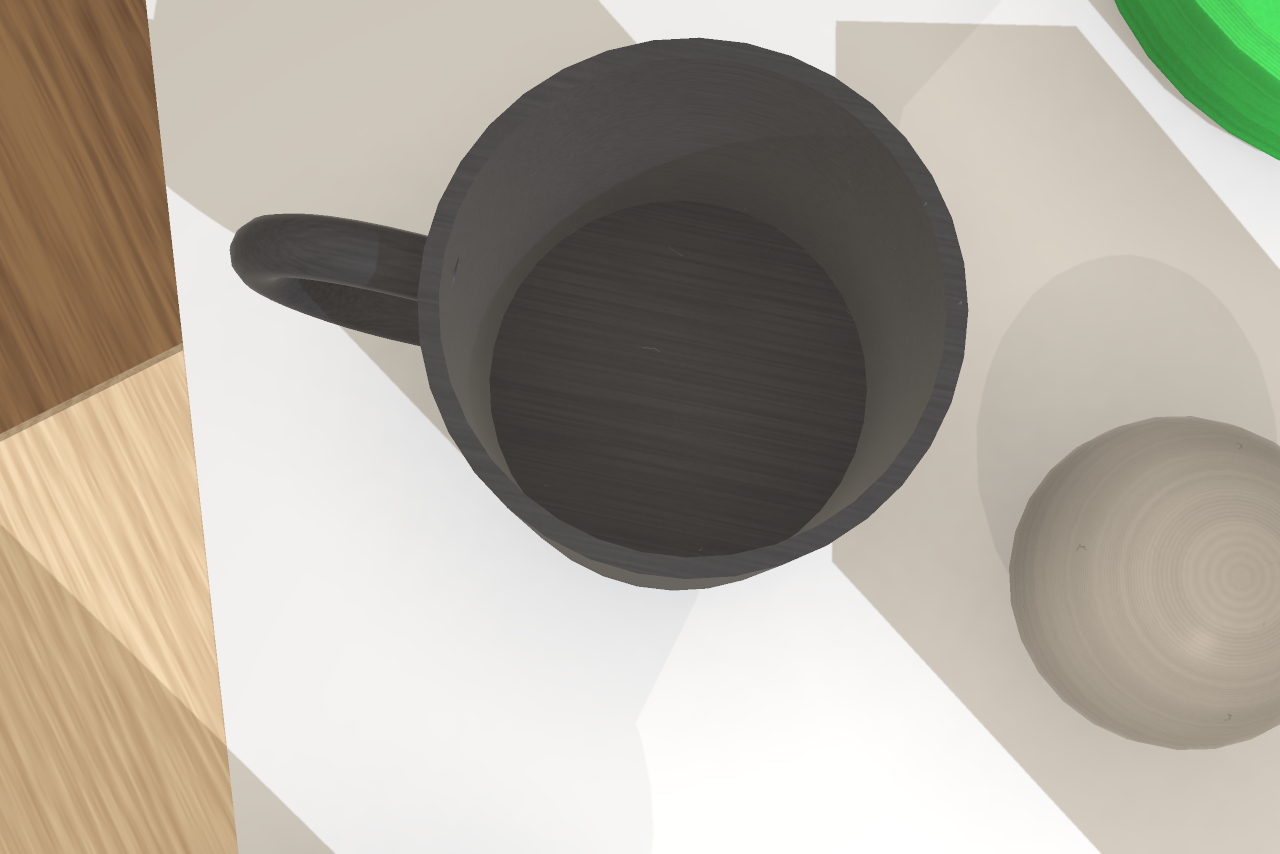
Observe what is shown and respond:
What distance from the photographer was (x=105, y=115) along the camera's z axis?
944 mm

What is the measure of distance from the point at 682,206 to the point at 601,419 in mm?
44

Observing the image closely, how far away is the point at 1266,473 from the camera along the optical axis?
25.0 centimetres

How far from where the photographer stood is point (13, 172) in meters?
0.940

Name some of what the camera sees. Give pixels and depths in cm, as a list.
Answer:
- mug (666, 308): 30.0 cm

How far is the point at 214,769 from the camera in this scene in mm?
293

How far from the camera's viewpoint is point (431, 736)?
0.294m

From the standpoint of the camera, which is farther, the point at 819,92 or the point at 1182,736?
the point at 1182,736

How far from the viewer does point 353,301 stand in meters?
0.275

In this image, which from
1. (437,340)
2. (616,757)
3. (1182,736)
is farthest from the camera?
(616,757)

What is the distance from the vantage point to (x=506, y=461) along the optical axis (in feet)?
0.971

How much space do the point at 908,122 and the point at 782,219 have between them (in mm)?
37

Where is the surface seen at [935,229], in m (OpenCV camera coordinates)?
(0.042, -0.028, 0.222)

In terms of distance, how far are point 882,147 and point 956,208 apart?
3.36 inches

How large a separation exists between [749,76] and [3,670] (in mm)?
180

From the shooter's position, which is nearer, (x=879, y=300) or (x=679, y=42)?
(x=679, y=42)

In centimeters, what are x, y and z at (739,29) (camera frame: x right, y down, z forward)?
(2.0, -7.9, 31.1)

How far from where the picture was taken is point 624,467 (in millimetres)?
296
